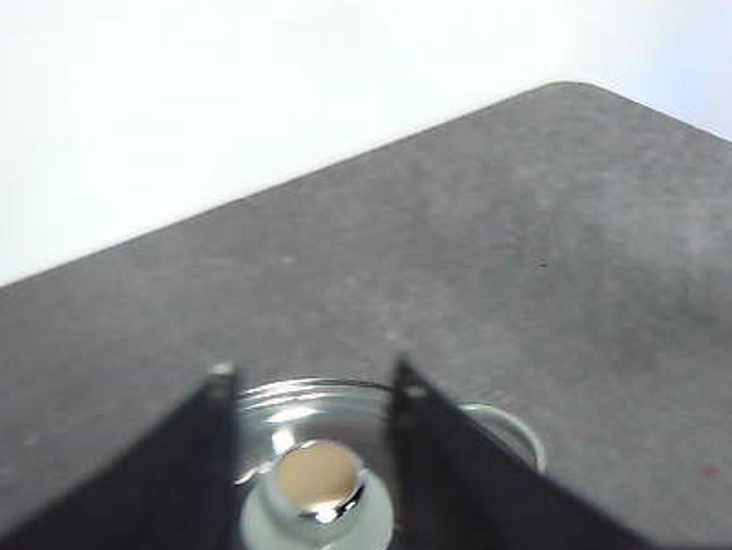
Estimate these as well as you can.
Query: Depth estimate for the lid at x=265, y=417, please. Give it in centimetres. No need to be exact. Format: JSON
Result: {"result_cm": 48}
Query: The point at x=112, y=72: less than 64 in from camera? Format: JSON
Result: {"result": true}
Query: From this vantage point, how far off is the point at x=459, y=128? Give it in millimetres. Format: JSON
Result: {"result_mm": 1027}
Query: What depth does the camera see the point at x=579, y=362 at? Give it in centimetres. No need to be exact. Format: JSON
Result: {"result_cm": 71}
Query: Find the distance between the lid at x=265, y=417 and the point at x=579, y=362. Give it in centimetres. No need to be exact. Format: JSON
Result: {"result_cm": 33}
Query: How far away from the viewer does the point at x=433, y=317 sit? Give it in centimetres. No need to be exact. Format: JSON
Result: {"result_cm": 75}
